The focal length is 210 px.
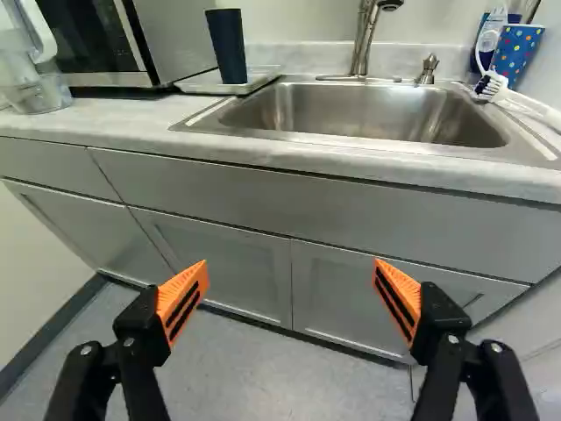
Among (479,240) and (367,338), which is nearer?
(479,240)

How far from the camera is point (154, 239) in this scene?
2.109 ft

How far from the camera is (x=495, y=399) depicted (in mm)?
82

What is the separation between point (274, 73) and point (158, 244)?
0.657 m

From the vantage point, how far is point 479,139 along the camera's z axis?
0.399 metres

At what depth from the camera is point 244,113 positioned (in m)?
0.512

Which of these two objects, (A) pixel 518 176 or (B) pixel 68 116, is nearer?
(A) pixel 518 176

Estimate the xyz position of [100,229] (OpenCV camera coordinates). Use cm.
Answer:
(-63.1, 3.4, 69.9)

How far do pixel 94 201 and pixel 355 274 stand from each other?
2.366ft

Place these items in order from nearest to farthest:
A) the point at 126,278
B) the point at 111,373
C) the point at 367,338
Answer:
the point at 111,373 < the point at 367,338 < the point at 126,278

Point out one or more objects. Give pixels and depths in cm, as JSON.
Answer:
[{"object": "flat white tray", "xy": [254, 82], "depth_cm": 54.1}, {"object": "counter", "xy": [114, 132], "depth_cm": 39.5}, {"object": "dark cup", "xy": [228, 46], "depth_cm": 52.2}, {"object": "blue dotted cup", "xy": [515, 51], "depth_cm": 46.4}, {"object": "steel sink", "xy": [368, 110], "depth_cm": 65.7}, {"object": "faucet", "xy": [361, 39], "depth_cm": 56.6}]

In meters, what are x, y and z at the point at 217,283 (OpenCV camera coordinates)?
(-0.256, 0.235, 0.766)

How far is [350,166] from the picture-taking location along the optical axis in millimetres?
307

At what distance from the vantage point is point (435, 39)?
2.047 feet

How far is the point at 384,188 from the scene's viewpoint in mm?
315

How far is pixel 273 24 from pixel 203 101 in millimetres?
448

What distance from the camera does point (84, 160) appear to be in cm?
46.4

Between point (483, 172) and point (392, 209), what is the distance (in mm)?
118
